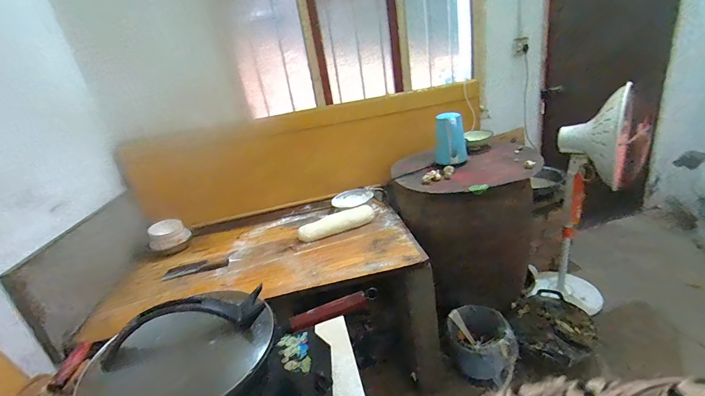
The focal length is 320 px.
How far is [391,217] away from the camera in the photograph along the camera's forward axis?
1491mm

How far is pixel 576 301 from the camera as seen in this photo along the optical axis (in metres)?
1.683

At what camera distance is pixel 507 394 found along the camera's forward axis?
0.272m

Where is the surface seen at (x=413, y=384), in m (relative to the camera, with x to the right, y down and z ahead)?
(0.265, 0.810, 1.401)

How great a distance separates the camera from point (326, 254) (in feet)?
4.317

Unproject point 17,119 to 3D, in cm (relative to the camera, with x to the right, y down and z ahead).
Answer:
(-116.7, -27.3, 112.8)

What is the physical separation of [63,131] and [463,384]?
6.308 feet

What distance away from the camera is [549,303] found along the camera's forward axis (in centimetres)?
149.9

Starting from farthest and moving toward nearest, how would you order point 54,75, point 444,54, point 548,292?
point 444,54 > point 548,292 > point 54,75

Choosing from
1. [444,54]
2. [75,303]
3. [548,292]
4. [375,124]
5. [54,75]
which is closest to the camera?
[75,303]

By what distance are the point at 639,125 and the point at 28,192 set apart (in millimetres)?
2337

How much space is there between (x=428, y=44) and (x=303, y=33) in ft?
2.186

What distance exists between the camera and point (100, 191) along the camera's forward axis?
1.411 m

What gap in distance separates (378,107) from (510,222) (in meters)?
0.980

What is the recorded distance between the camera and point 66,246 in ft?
3.898

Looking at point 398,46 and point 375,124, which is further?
point 375,124

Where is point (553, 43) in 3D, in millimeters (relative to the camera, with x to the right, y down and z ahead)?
(1021, -785, 1647)

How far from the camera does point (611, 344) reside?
1.329 m

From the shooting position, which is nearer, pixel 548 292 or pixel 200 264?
pixel 200 264

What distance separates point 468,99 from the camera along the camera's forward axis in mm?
1778

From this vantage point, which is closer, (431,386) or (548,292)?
(431,386)

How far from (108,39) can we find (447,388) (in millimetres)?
2102

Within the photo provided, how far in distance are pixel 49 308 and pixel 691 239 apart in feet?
10.252
